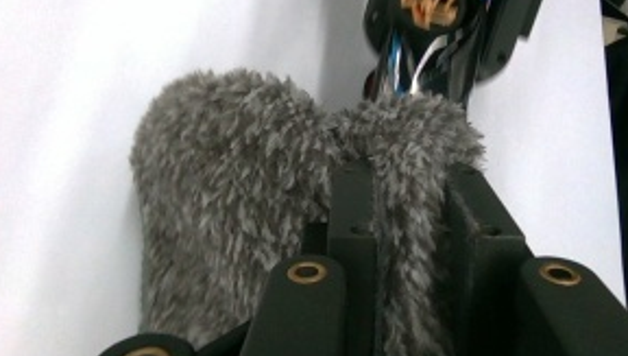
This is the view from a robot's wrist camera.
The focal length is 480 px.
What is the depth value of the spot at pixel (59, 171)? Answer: ~18.3 centimeters
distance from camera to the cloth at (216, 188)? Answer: ~10.7 centimeters
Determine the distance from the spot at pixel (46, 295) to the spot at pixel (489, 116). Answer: ~17.9 centimeters
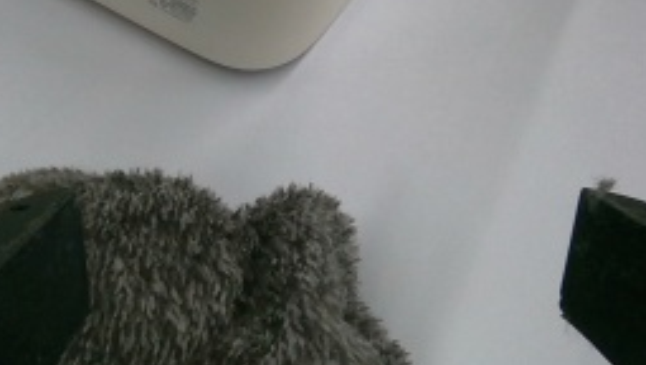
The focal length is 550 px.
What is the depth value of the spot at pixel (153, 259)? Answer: ~14.1 centimeters
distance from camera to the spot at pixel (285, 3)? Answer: ~18.5 centimeters
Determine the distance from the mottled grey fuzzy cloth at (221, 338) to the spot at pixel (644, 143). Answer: ~20.7 centimeters
